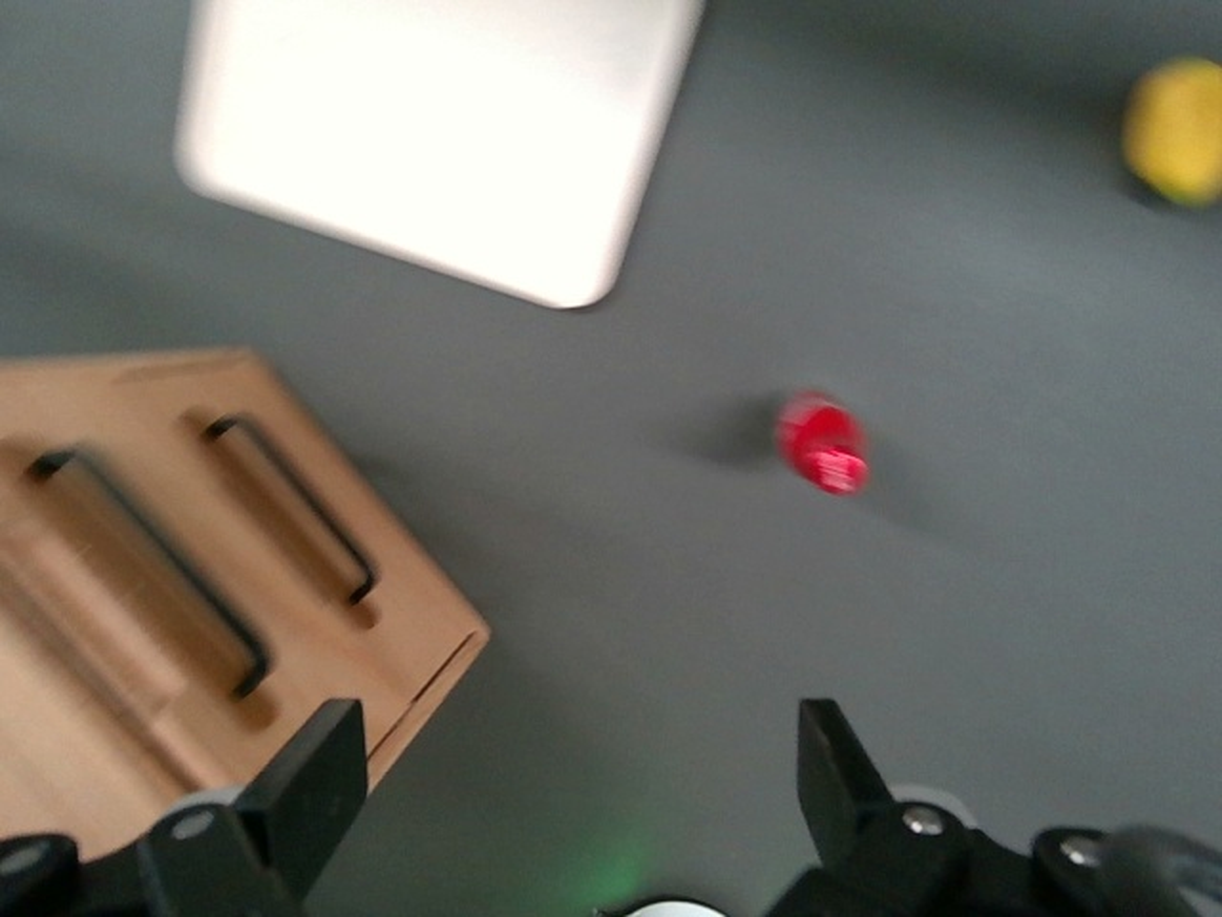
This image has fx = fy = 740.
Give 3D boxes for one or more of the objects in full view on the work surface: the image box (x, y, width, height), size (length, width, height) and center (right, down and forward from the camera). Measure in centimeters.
red bottle: [777, 392, 92, 103]; [5.2, 4.3, 13.6]; [14.9, -1.7, 52.3] cm

